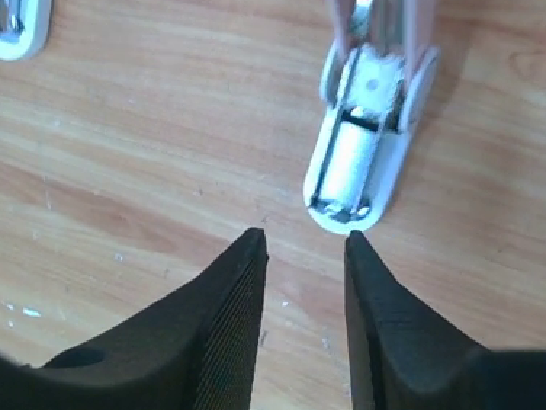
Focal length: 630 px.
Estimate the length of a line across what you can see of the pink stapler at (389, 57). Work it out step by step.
Real size: about 3.1 cm
Edges: (328, 54), (437, 61)
Size in pixels = sqrt((437 - 328)^2 + (61 - 54)^2) = 109 px
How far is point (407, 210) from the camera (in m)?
0.202
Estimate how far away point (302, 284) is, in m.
0.219
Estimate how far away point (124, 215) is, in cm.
23.7
